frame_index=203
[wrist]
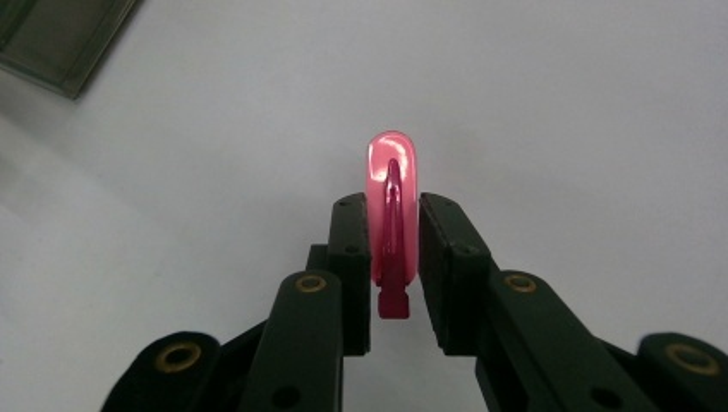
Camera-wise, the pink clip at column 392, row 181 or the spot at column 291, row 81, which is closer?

The pink clip at column 392, row 181

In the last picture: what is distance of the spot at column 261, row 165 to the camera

Approximately 150 mm

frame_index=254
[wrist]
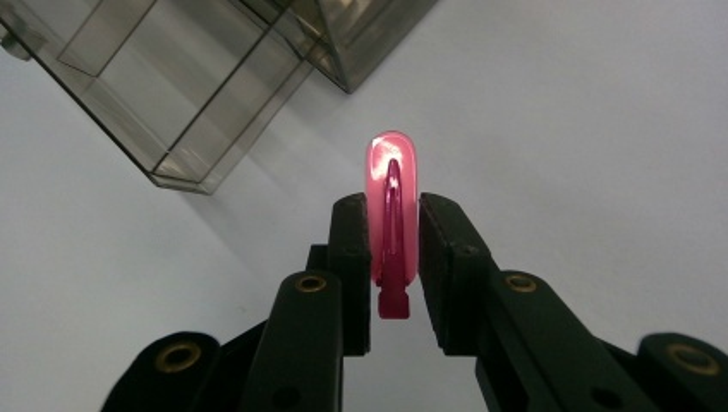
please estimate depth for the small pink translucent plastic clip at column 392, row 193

Approximately 96 mm

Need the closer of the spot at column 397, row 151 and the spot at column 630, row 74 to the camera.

The spot at column 397, row 151

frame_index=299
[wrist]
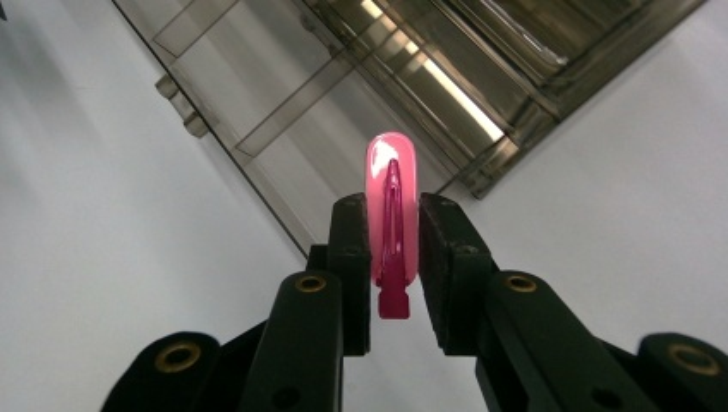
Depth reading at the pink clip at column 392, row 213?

Approximately 96 mm

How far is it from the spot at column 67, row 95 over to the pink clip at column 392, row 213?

Approximately 250 mm

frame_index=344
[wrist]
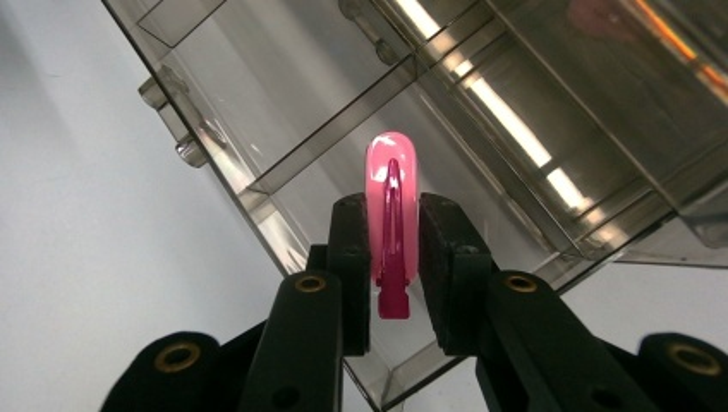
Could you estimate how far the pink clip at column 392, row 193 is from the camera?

Approximately 95 mm

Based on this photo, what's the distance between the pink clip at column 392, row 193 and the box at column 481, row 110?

Approximately 81 mm

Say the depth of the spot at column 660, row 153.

Approximately 143 mm

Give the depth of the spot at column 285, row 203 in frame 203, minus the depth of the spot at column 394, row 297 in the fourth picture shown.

52 mm

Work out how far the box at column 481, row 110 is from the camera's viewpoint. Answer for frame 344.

Approximately 154 mm

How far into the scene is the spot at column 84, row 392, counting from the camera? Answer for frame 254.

Approximately 176 mm

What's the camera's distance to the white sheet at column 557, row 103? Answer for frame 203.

Approximately 142 mm

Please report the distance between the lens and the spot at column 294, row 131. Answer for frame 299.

Approximately 209 mm

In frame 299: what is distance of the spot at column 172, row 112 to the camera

Approximately 222 mm

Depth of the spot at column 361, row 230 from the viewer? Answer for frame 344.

Approximately 86 mm

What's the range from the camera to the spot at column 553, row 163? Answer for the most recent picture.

Approximately 148 mm

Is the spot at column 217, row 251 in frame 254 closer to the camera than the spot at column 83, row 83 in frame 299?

Yes

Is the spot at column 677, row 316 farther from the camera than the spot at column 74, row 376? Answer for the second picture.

No

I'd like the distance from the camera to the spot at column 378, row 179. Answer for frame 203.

Approximately 96 mm

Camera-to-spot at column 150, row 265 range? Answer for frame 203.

Approximately 151 mm

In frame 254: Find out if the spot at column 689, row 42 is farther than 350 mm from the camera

No

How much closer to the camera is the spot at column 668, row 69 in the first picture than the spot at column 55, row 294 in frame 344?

31 mm

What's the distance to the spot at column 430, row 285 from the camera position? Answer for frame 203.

Approximately 87 mm

